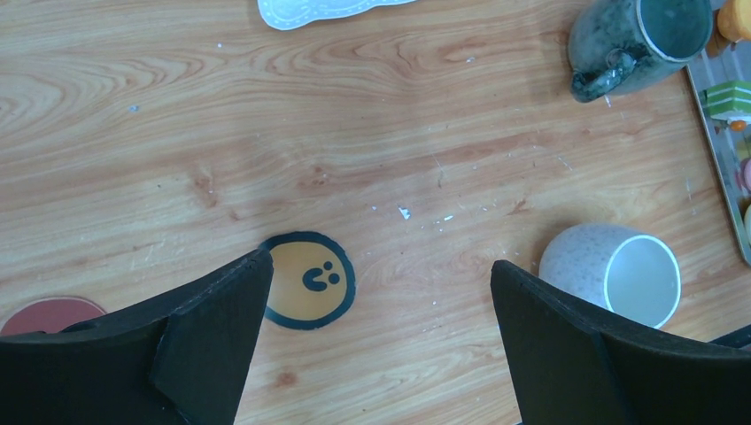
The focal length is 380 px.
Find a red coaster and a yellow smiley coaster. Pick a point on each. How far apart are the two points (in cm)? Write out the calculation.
Red coaster: at (48, 314), depth ≈ 27.8 cm
Yellow smiley coaster: at (311, 296), depth ≈ 32.3 cm
Offset across the image ≈ 18.6 cm
Depth offset = 32.3 - 27.8 = 4.5 cm
Straight-line distance = √(offset across the image² + depth offset²) = √(18.6² + 4.5²) = 19.1 cm
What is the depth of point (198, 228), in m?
0.303
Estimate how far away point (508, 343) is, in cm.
12.5
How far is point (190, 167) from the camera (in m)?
0.303
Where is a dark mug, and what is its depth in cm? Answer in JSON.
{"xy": [637, 39], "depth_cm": 30.6}
